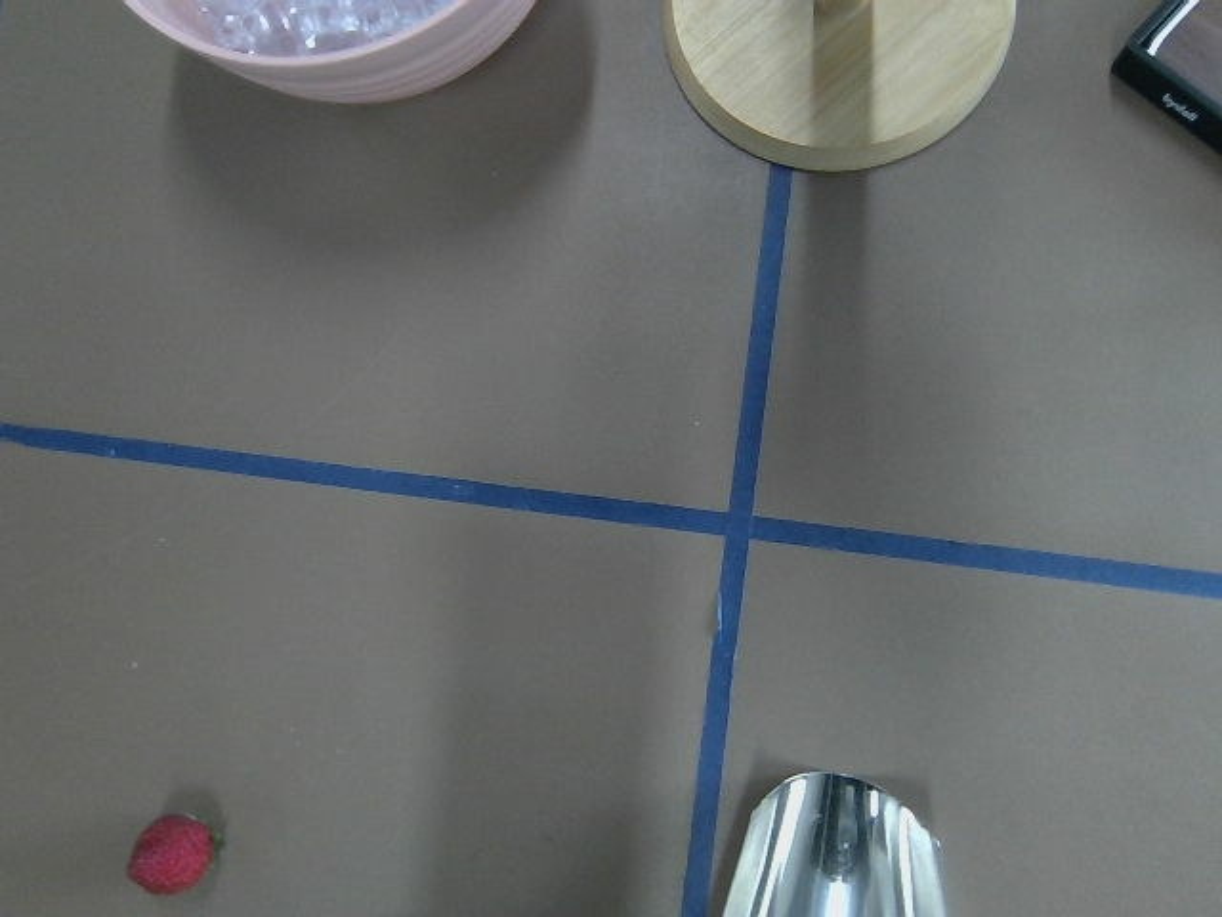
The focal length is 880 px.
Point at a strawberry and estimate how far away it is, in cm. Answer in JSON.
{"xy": [176, 849], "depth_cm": 35.8}
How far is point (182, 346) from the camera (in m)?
0.407
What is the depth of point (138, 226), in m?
0.416
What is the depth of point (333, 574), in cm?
38.7
